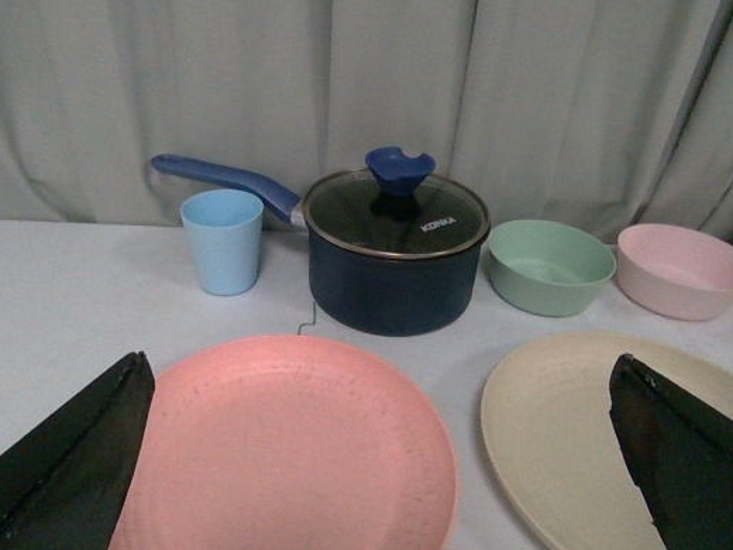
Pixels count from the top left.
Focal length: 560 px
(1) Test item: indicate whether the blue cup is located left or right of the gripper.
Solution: left
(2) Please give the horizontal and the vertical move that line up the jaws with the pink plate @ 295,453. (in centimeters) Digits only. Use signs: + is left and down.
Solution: [2.5, 25.5]
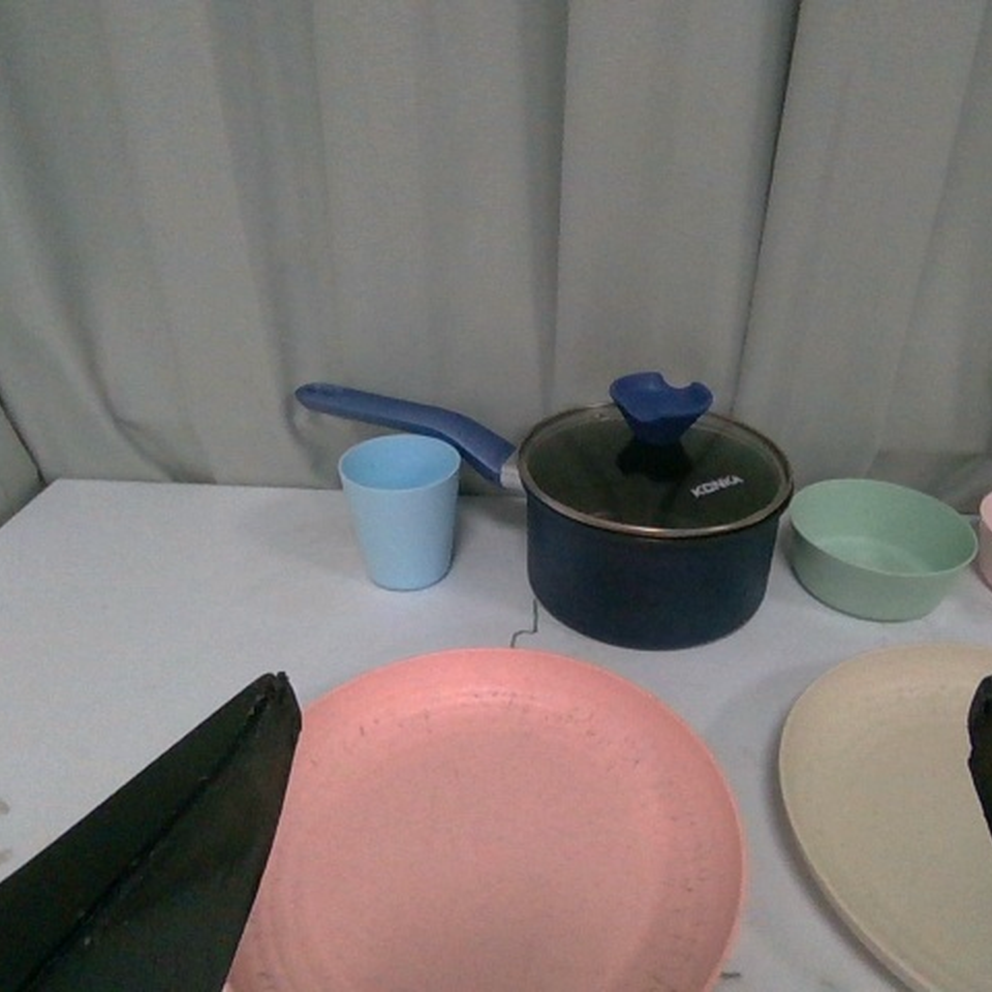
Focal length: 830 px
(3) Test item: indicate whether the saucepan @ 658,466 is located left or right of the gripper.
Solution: right
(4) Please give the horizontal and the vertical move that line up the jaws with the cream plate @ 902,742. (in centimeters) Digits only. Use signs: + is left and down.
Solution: [-18.4, 25.7]
